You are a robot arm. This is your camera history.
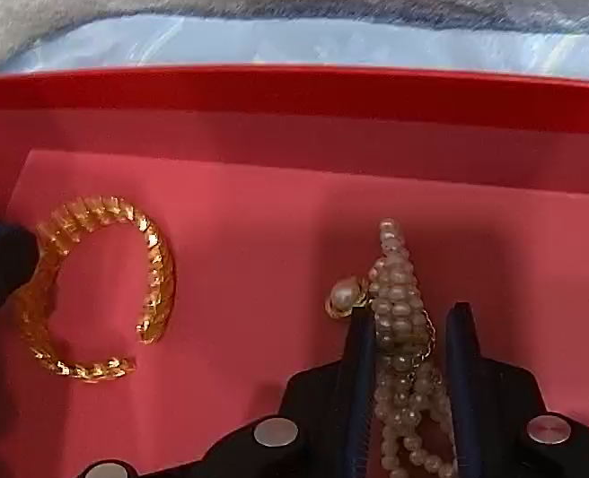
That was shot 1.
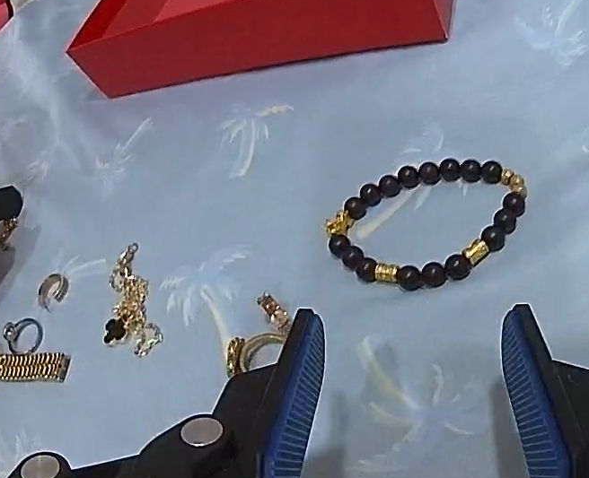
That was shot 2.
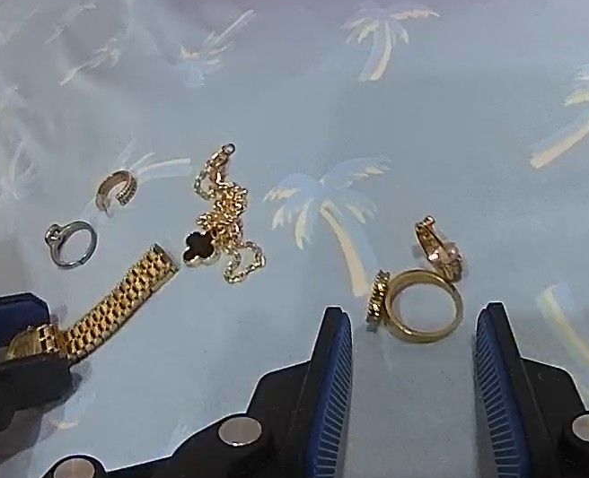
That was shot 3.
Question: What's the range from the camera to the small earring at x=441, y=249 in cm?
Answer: 14.7cm.

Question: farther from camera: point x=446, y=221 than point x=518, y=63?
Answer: Nope.

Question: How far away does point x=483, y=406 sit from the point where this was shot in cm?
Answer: 12.0cm.

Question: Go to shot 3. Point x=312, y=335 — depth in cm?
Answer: 14.8cm.

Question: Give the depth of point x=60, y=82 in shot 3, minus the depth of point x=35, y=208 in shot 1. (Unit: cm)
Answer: 10.0cm.

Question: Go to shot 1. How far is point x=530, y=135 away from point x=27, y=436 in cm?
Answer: 18.0cm.

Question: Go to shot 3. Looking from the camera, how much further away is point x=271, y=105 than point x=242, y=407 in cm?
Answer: 7.1cm.

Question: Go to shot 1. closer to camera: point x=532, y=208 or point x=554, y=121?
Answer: Point x=554, y=121.

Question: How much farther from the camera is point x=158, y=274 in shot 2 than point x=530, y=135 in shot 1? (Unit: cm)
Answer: 12.0cm.

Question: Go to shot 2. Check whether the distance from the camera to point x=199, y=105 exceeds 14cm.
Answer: Yep.

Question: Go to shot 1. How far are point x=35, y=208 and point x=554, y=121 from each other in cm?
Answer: 18.4cm.

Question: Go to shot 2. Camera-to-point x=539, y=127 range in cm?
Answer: 20.0cm.

